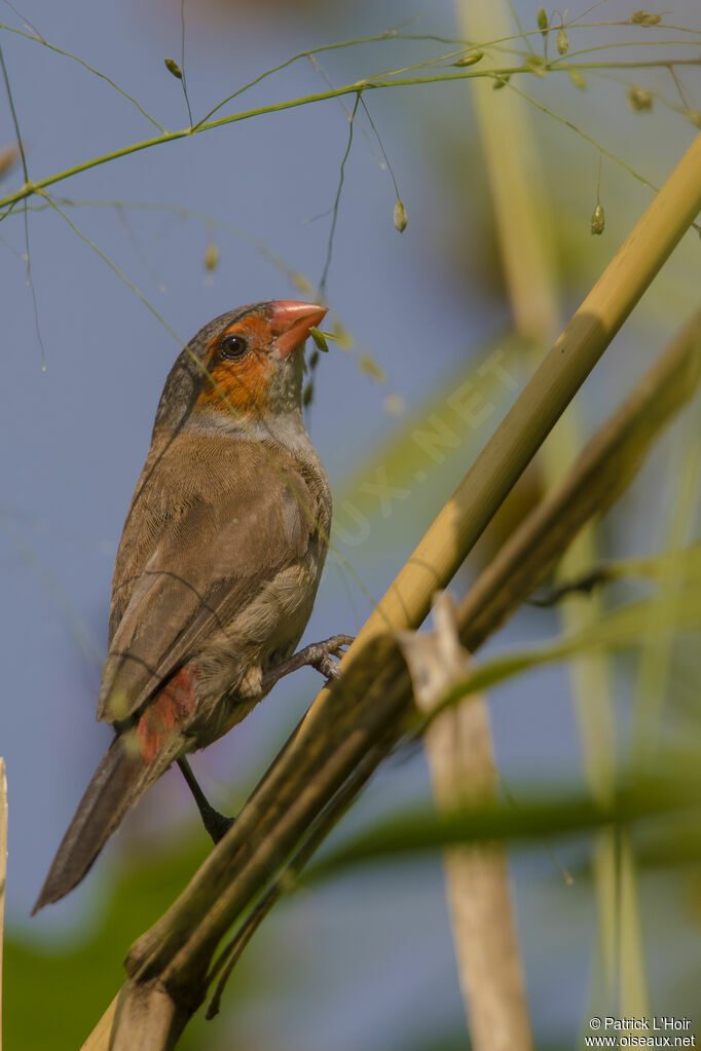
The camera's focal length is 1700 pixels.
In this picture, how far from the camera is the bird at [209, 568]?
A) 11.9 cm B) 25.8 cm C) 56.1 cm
B
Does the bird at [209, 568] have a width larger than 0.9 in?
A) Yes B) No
A
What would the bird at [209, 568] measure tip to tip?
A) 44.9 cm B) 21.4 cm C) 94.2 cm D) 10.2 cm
D
